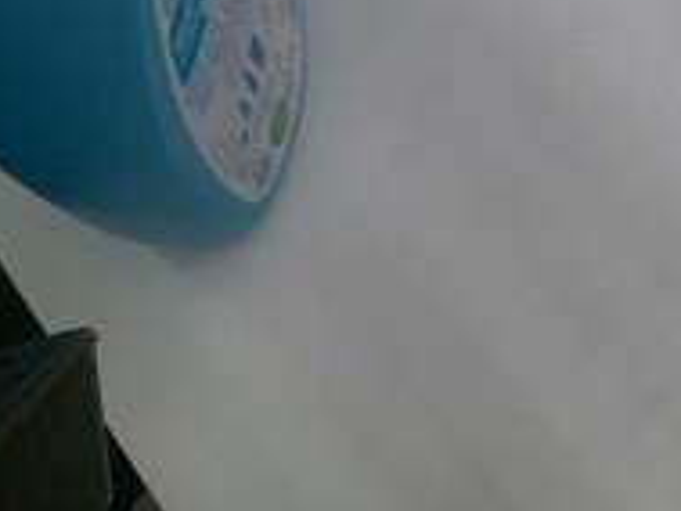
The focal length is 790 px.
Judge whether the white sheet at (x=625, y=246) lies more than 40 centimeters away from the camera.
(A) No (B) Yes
A

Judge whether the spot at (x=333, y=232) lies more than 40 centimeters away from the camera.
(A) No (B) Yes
A

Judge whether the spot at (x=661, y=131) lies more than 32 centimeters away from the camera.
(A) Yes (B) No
B

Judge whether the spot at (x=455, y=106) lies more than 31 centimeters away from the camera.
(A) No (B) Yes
A

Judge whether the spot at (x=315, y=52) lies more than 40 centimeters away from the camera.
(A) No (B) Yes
A

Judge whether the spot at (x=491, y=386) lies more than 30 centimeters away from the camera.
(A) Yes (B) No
B

